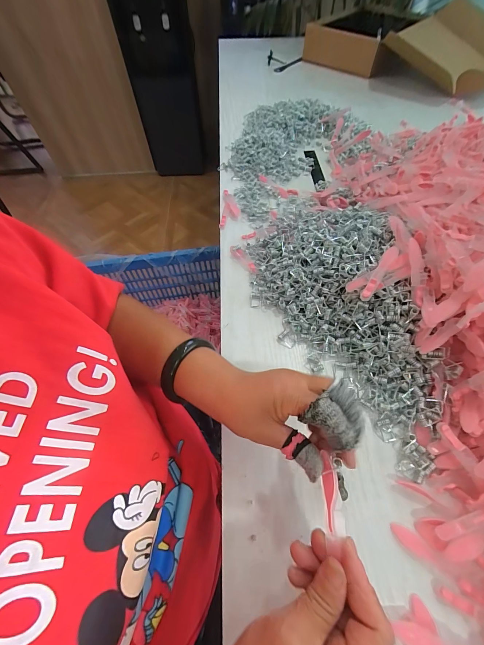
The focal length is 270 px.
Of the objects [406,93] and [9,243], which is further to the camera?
[406,93]

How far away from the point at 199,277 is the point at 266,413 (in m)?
0.868

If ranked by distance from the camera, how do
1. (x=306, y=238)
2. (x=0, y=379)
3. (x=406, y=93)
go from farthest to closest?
(x=406, y=93)
(x=306, y=238)
(x=0, y=379)

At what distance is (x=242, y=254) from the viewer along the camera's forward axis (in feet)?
1.430

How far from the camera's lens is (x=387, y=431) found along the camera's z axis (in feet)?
0.961

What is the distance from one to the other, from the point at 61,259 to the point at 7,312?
0.085 metres

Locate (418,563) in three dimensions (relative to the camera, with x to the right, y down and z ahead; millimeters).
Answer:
(153, 209, 236)

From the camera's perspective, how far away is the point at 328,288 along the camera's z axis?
359 mm

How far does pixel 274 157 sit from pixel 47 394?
0.586 metres

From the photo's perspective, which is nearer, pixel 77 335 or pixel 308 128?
pixel 77 335

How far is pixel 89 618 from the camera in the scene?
165 mm

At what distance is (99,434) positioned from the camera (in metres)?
0.213

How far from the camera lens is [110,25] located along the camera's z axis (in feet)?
3.905

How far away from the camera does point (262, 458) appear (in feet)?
0.931

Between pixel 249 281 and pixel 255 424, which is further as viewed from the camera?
pixel 249 281

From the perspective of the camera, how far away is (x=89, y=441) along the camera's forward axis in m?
0.208

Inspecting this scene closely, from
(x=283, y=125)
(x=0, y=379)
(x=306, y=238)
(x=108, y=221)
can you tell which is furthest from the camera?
(x=108, y=221)

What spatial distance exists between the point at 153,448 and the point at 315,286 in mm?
269

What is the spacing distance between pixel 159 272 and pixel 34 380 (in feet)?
2.640

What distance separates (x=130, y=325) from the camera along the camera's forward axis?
303mm

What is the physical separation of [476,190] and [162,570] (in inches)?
21.64

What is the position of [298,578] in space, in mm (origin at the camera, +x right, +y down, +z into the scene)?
(39, 175, 186)

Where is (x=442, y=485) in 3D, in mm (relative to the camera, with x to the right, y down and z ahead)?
(192, 156, 261)
